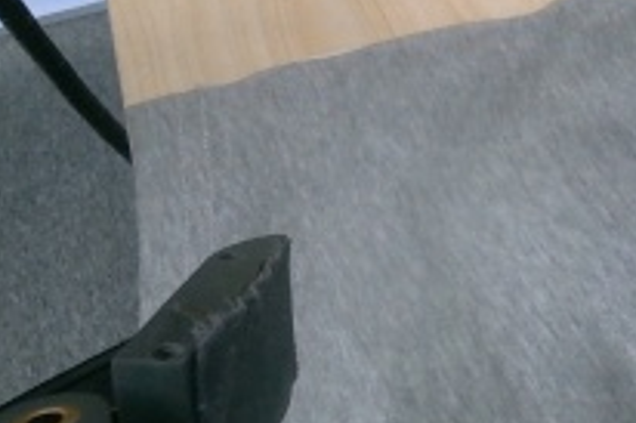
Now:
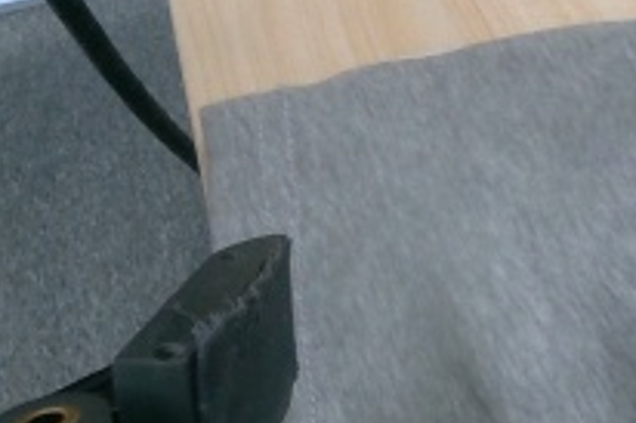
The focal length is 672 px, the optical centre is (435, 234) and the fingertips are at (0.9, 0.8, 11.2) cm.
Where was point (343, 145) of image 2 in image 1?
[253, 135]
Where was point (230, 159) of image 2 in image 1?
[153, 150]
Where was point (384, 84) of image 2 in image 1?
[291, 82]
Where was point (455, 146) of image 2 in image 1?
[351, 132]
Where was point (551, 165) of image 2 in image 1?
[430, 144]
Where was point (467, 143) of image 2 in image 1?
[361, 129]
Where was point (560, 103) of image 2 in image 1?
[440, 91]
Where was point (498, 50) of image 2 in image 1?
[391, 49]
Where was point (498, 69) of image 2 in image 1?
[390, 65]
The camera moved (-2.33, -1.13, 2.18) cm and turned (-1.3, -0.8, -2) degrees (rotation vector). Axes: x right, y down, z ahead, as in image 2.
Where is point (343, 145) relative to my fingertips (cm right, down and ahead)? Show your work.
Match in image 1: (253, 135)
Lens distortion: small
With the camera's turn undone = (253, 135) rotated by (1.3, 0.8, 2) degrees = (266, 114)
Parallax in x = 266 - 343 = -77 px
Pixels from centre = 266 - 435 = -169 px
Depth = (focal length * move right - pixels from centre * move ahead) / parallax = (672 * (-2.33) - (-169) * 2.18) / (-77) = (-1565.76 - (-368.42)) / (-77) = -1197.34 / (-77) = 15.5 cm
Right of the camera = (x - centre x) * depth / focal length = (343 - 435) * 15.5 / 672 = -2.1 cm
Down from the camera = (y - centre y) * depth / focal length = (145 - 234) * 15.5 / 672 = -2.1 cm
From the fingertips = (right, down, depth) - fingertips = (-2.1, -2.1, 15.5) - (0.9, 0.8, 11.2) = (-3.0, -2.9, 4.3) cm
Between the fingers? no
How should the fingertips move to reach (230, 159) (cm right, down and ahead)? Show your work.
Match in image 1: (153, 150)
Lens distortion: small
With the camera's turn undone = (153, 150) rotated by (1.3, 0.8, 2) degrees = (166, 125)
Parallax in x = 166 - 230 = -64 px
Pixels from centre = 166 - 435 = -269 px
Depth = (focal length * move right - pixels from centre * move ahead) / parallax = (672 * (-2.33) - (-269) * 2.18) / (-64) = (-1565.76 - (-586.42)) / (-64) = -979.34 / (-64) = 15.3 cm
Right of the camera = (x - centre x) * depth / focal length = (230 - 435) * 15.3 / 672 = -4.7 cm
Down from the camera = (y - centre y) * depth / focal length = (159 - 234) * 15.3 / 672 = -1.7 cm
From the fingertips = (right, down, depth) - fingertips = (-4.7, -1.7, 15.3) - (0.9, 0.8, 11.2) = (-5.6, -2.5, 4.1) cm
Between the fingers? no
